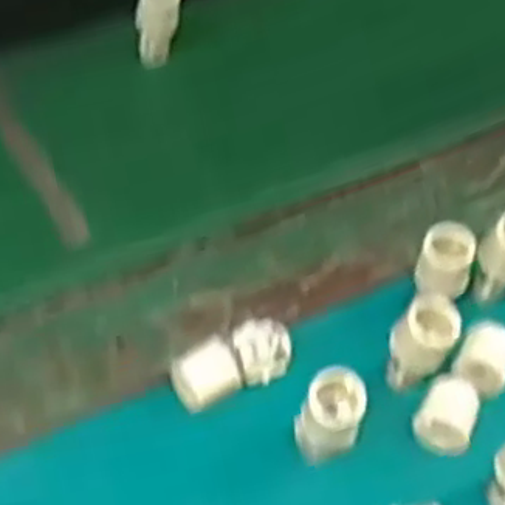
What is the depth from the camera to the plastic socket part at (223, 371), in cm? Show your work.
Opposite edges: (174, 390), (290, 336)
Physical size across the view ≈ 4.8 cm
Size in pixels = √((290 − 174)² + (390 − 336)²) = 128 px
Focal length ≈ 980 px
Distance = focal length × physical size / size in pixels = 980 × 4.8 / 128 = 36.8 cm
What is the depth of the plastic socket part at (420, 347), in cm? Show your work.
Opposite edges: (451, 301), (389, 385)
Physical size across the view ≈ 3.8 cm
Size in pixels = √((451 − 389)² + (385 − 301)²) = 104 px
Distance = focal length × physical size / size in pixels = 980 × 3.8 / 104 = 35.8 cm
